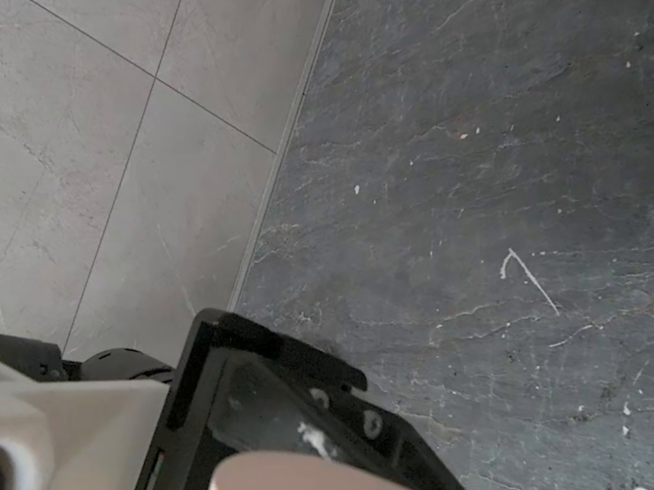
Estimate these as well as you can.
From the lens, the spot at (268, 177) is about 845 mm away.
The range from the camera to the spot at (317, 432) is 115 mm.
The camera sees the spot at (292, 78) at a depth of 856 mm.
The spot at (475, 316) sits 501 mm from the camera.
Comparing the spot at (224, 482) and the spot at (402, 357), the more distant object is the spot at (402, 357).
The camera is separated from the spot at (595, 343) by 432 mm.
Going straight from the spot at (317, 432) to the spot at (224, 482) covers 37 mm.
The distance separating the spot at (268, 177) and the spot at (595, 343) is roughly 529 mm.
